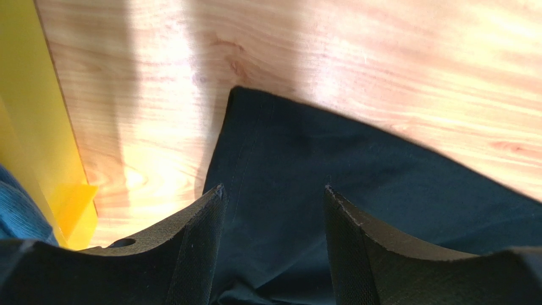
Of point (262, 256) and point (302, 179), the one in front from the camera's view is point (302, 179).
The distance from the camera to point (314, 262) is 235 mm.
The range from the camera to point (324, 66) is 138 mm.
The distance from the camera to point (464, 170) is 188 mm.
